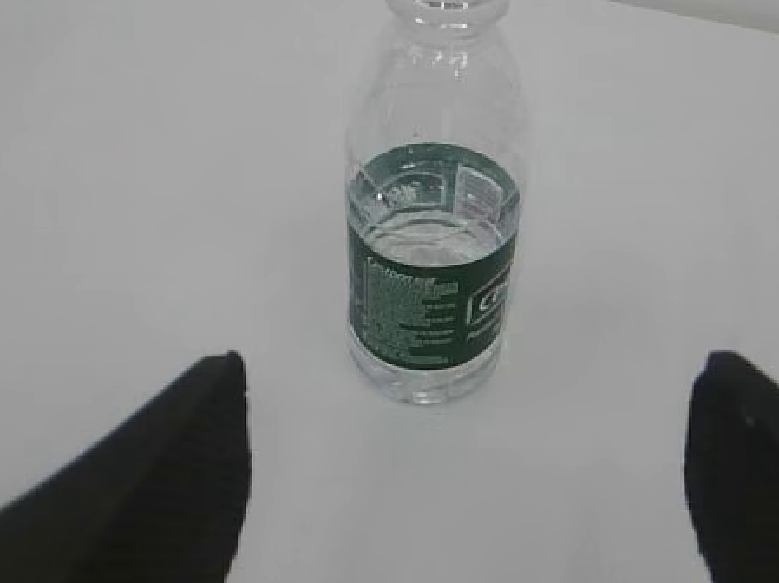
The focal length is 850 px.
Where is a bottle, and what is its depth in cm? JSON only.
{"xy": [439, 124], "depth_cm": 24.6}
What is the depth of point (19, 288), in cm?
34.3
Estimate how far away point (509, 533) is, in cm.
28.7
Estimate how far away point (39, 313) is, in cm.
33.5
